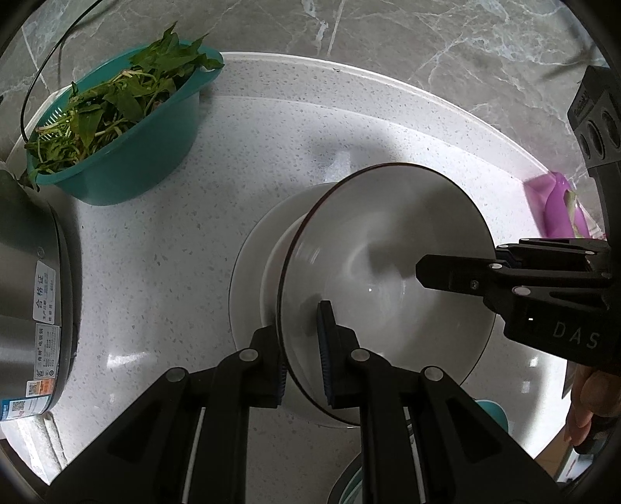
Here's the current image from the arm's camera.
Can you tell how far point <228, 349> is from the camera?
~15.7 cm
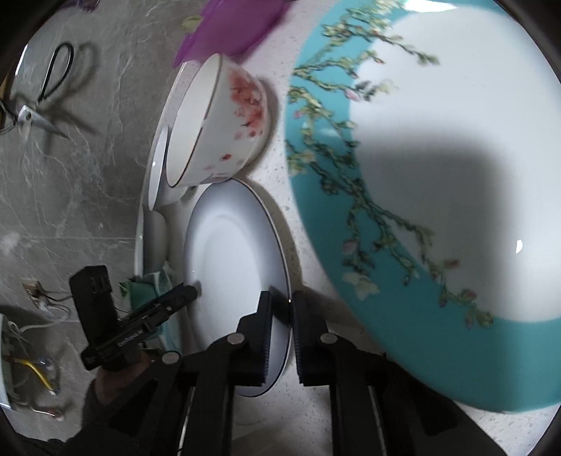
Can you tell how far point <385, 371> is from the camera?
~6.1 cm
